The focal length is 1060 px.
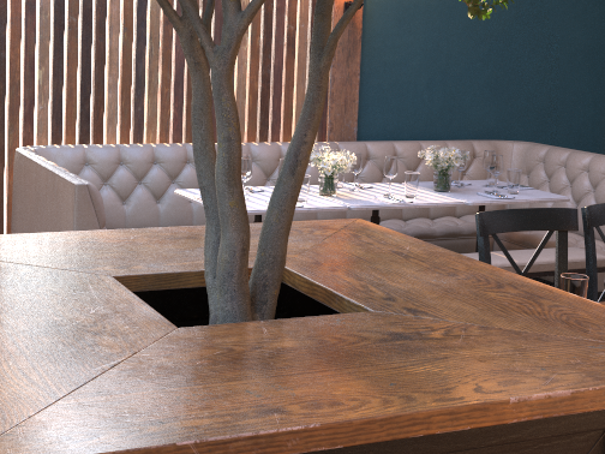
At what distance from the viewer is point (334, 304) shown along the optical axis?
9.37ft

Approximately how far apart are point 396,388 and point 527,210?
7.41ft

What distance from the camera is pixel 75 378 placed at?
2.07 m

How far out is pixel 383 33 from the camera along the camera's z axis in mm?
8084

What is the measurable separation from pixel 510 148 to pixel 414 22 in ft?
4.15

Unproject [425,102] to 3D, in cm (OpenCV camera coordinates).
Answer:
(97, -98, 837)

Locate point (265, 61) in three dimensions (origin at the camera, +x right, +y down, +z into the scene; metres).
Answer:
(-0.26, -1.20, 7.63)

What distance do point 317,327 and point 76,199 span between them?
313cm

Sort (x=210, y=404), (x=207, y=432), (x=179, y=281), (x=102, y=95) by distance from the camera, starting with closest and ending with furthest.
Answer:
(x=207, y=432), (x=210, y=404), (x=179, y=281), (x=102, y=95)

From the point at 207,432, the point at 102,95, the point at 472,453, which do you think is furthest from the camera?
the point at 102,95

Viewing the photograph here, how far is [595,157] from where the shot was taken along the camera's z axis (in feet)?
25.5

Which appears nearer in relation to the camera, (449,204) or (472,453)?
(472,453)

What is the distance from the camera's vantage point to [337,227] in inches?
148

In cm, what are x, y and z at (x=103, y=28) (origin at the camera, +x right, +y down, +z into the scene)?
(-134, -134, 703)

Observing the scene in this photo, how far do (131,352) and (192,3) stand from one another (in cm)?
99

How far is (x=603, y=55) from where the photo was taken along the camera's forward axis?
9099mm

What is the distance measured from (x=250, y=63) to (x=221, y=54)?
5.12 meters

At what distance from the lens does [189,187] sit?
23.7 ft

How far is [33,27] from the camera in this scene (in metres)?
6.82

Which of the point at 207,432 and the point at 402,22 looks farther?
the point at 402,22

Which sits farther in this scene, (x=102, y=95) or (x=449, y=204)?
(x=102, y=95)

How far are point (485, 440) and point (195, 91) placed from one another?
115cm

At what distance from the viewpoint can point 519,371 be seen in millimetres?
2270
